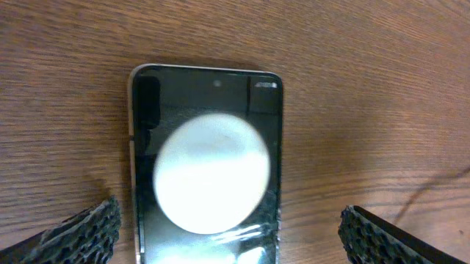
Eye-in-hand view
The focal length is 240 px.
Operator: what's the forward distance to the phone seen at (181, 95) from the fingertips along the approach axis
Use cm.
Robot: 2.6
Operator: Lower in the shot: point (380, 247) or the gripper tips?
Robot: point (380, 247)
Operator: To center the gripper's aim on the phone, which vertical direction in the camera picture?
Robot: up
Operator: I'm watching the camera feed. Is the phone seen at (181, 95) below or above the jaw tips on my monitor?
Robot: above
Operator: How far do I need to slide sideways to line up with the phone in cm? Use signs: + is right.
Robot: -2.2
